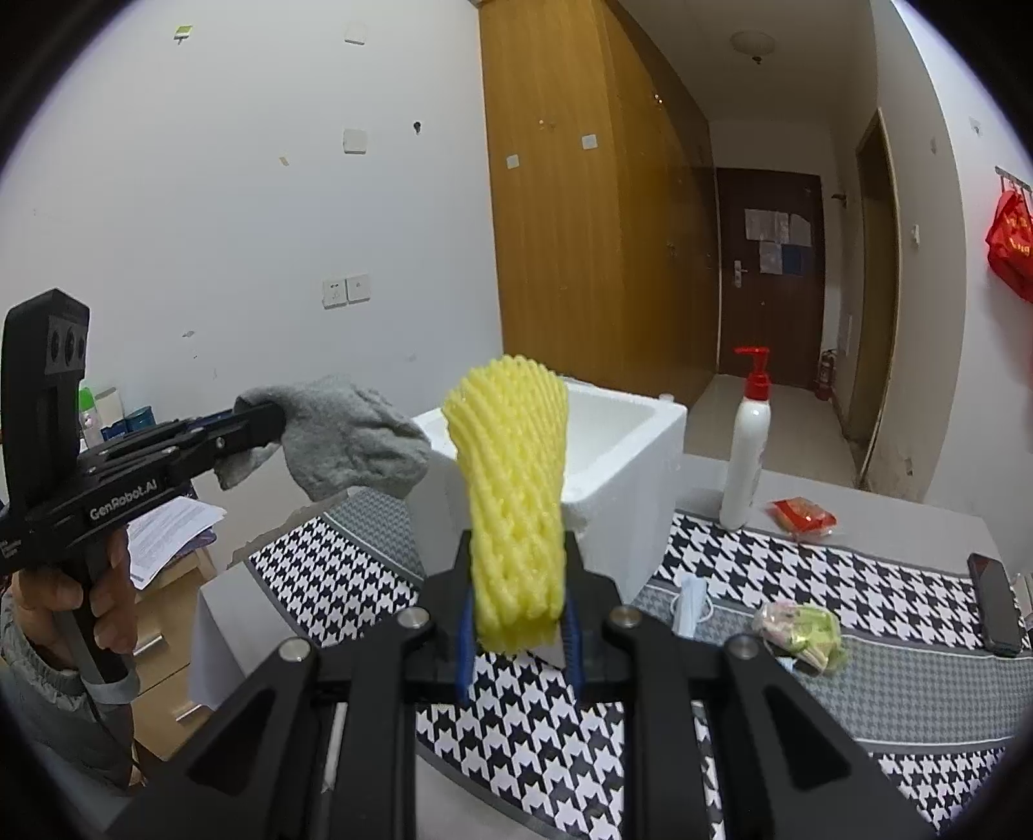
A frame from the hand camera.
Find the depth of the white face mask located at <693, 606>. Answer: 0.26 m
